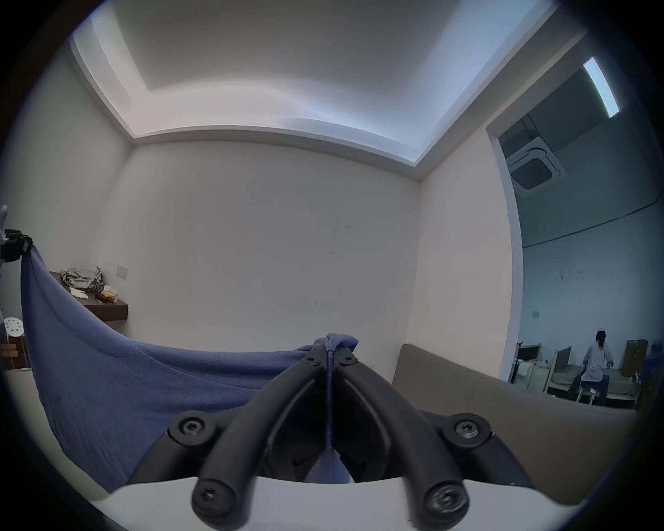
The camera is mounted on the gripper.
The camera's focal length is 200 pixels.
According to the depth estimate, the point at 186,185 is 4.2 feet from the camera.
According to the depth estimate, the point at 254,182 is 4.4 feet from the camera.
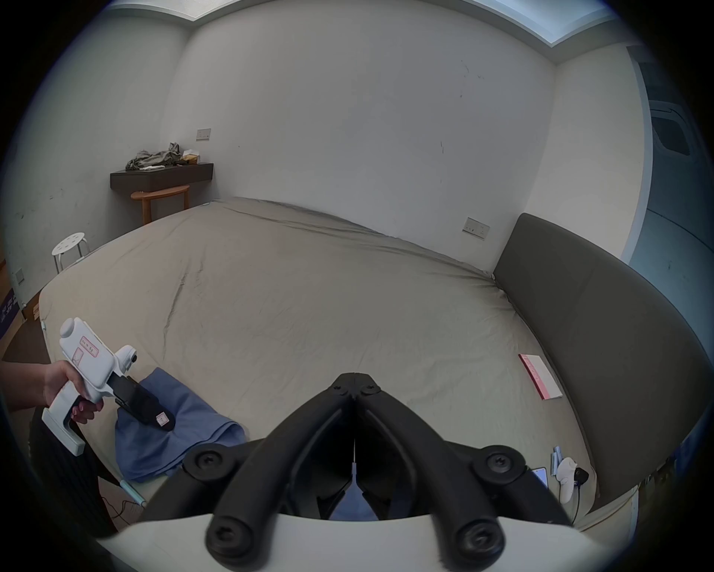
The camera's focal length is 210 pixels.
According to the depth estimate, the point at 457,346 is 1.9 feet from the camera.
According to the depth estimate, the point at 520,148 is 2.9 feet from the camera.
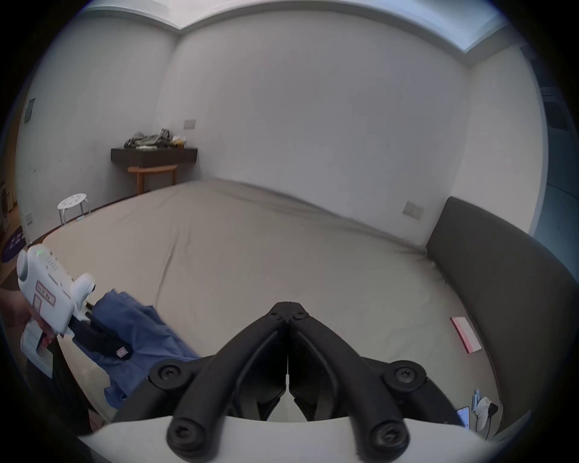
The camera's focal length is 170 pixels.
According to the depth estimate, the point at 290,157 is 4.1 feet from the camera.
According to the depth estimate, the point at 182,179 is 5.3 feet from the camera.
